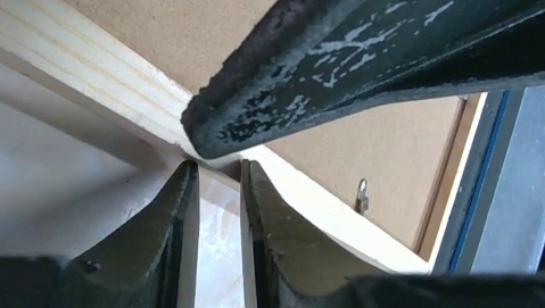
How long would a straight line from the surface at (83, 248) to the surface at (58, 202) be?
Options: 0.044 m | 0.071 m | 0.027 m | 0.017 m
0.017 m
camera to the surface at (311, 227) distance pls
Options: 0.054 m | 0.098 m
0.098 m
how far the surface at (237, 244) from the surface at (443, 59)
Options: 0.235 m | 0.042 m | 0.132 m | 0.074 m
0.132 m
Is the surface at (58, 202) nearer to the camera than the surface at (236, 92), or the other way round?
Options: the surface at (58, 202) | the surface at (236, 92)
the surface at (236, 92)
does the surface at (83, 248) sit further than 0.2 m away from the lens
Options: No | Yes
No
What's the 3D distance the surface at (236, 92) to the surface at (536, 73)?
Options: 0.006 m | 0.023 m | 0.012 m | 0.046 m
0.046 m
